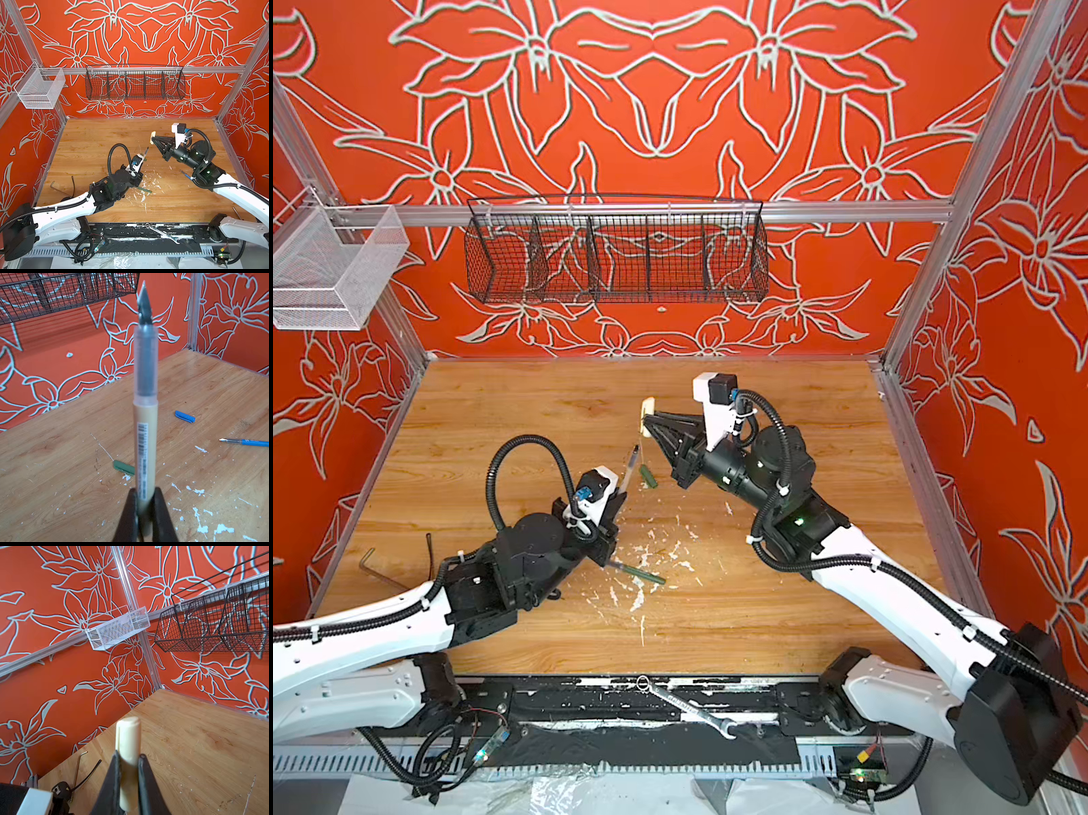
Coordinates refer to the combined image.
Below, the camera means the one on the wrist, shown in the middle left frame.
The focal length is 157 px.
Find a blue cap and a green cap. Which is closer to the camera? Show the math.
Blue cap: at (184, 416), depth ≈ 42.5 cm
Green cap: at (123, 467), depth ≈ 34.0 cm
Compare the depths: 34.0 < 42.5
Closer to the camera: green cap
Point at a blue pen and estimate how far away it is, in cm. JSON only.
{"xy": [256, 443], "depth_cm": 34.3}
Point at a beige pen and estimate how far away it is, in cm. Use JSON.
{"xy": [145, 417], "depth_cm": 7.2}
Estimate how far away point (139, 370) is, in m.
0.067
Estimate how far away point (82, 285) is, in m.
0.439
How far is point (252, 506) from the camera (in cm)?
26.7
